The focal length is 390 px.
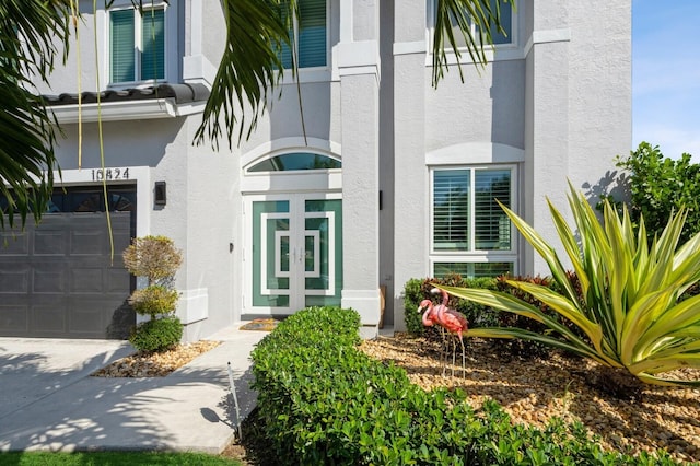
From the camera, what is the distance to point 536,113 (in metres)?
7.54

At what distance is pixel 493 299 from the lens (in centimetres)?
417

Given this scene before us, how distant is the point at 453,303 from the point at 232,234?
204 inches

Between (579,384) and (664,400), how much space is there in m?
0.69

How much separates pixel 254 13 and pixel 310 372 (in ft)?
8.61

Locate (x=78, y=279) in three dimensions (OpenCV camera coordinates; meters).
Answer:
(-5.28, 0.90, 7.55)

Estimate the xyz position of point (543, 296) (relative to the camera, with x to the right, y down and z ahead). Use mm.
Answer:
(1993, 661, 4012)

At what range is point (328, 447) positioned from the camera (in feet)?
8.01

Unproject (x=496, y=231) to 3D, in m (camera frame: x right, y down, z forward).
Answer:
(3.03, -0.03, 8.07)

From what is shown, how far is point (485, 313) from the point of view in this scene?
5.78m

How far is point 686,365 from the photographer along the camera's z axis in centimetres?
331

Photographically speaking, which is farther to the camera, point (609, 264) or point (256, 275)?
point (256, 275)

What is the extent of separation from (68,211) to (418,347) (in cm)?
716

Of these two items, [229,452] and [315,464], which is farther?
[229,452]

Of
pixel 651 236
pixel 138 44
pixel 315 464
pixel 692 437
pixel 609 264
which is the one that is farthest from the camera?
pixel 138 44

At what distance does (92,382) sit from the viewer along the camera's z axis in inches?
215

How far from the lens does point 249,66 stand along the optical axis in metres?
2.69

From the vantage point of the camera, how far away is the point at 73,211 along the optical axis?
25.2 ft

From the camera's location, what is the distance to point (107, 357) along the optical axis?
6.54m

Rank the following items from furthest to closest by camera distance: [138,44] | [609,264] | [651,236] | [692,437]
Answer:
[138,44] → [651,236] → [609,264] → [692,437]

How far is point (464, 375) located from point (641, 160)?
5.83 m

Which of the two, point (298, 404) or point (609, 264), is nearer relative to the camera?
point (298, 404)

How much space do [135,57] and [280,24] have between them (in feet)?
25.9
